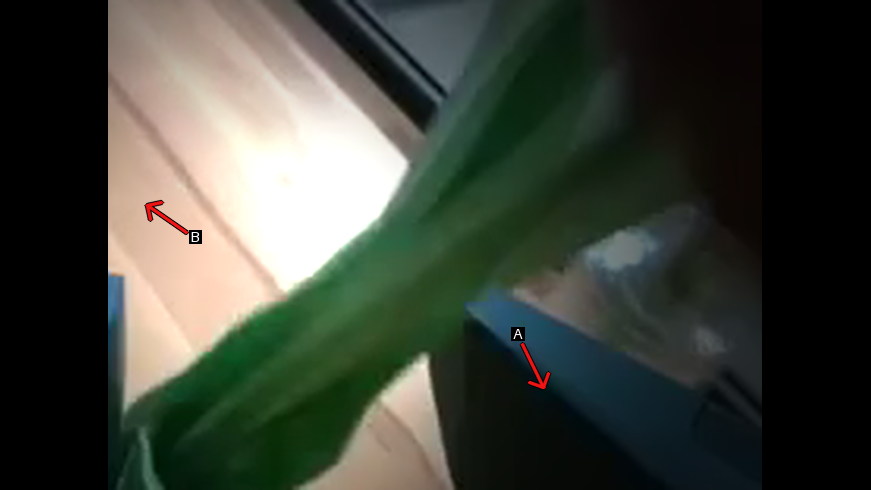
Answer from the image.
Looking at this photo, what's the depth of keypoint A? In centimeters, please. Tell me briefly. Close to 8.5 centimeters.
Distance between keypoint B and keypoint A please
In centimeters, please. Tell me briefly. Approximately 35.8 centimeters.
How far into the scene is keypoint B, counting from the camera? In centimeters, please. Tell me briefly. About 41.8 centimeters.
